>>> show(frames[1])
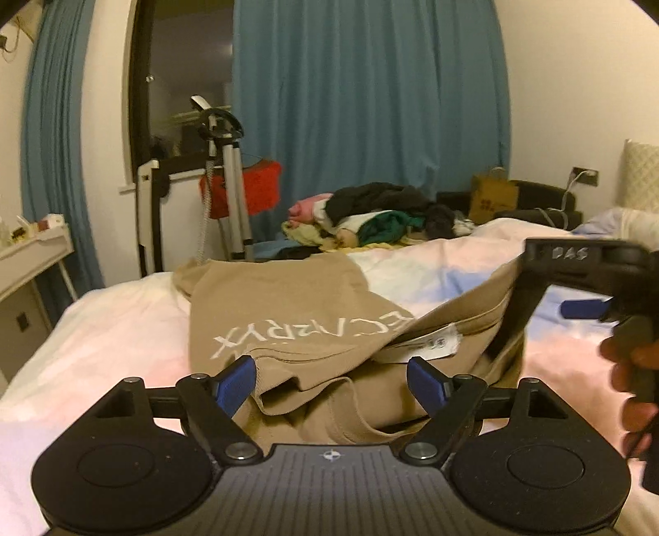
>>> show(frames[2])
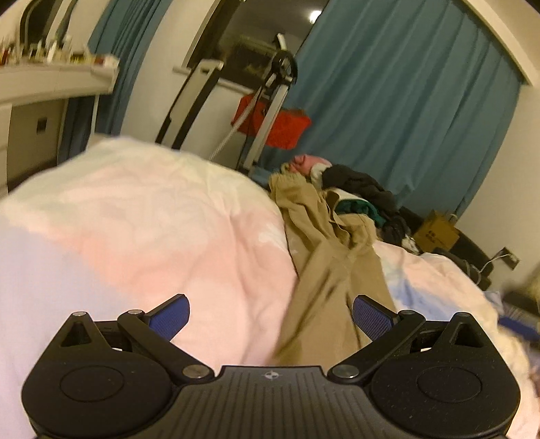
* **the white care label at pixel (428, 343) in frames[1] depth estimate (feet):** 0.7
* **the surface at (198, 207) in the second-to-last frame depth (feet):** 4.9
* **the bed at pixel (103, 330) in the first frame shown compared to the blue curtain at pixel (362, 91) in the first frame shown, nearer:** bed
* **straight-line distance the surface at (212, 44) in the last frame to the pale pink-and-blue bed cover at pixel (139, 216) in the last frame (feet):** 5.4
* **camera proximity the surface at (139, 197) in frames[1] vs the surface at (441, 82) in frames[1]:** surface at (139, 197) in frames[1]
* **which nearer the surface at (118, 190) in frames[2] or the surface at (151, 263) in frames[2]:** surface at (151, 263) in frames[2]
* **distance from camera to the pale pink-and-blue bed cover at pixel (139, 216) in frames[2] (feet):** 1.0
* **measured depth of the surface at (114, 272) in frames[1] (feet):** 4.9
